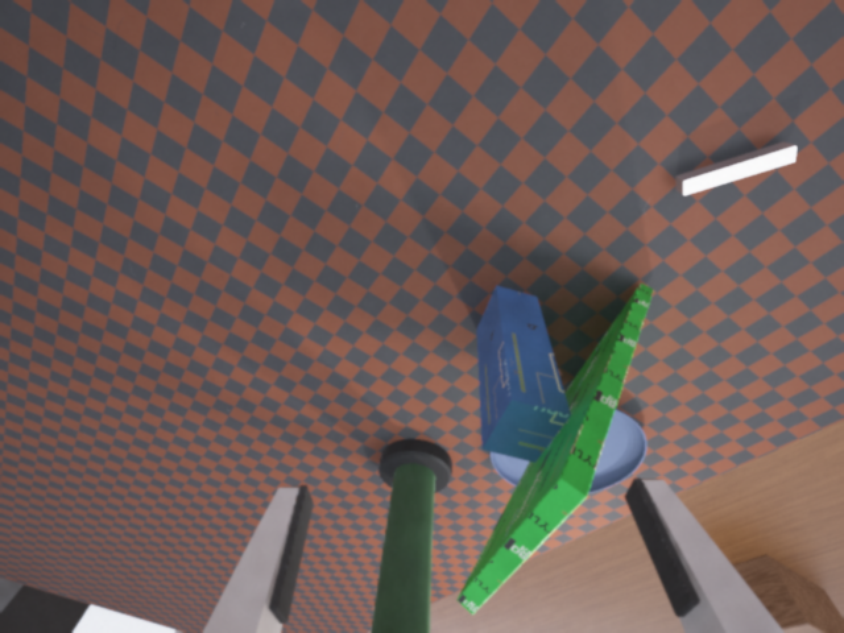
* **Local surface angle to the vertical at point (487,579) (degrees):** 60
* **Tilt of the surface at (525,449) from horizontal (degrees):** 0
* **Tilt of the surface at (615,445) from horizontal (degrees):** 0
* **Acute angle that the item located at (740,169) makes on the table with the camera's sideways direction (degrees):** 21
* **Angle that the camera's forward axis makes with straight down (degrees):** 35
